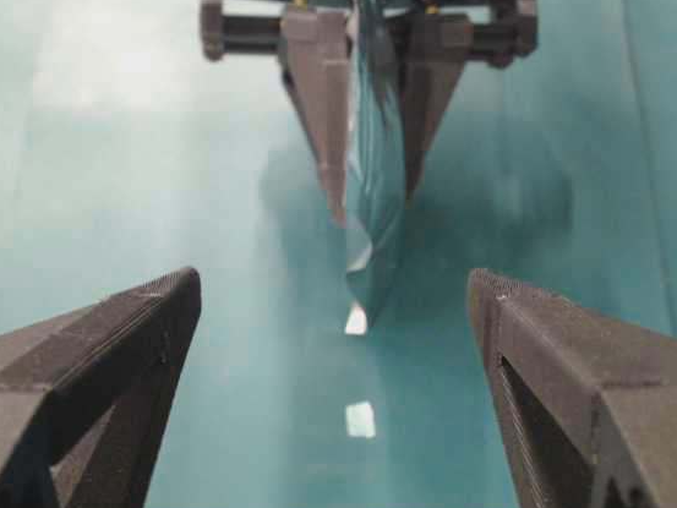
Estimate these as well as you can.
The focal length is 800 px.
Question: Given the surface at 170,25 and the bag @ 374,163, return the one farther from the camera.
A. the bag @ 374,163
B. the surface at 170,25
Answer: B.

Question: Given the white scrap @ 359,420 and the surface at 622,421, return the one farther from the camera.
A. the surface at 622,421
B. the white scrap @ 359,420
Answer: B.

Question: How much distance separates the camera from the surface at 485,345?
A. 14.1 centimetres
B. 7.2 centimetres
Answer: A.

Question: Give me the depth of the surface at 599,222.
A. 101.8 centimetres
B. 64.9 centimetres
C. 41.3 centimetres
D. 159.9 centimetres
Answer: C.

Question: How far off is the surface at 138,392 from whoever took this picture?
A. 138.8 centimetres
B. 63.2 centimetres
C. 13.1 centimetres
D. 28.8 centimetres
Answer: C.

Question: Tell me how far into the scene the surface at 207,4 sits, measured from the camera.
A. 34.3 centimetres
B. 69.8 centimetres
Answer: A.

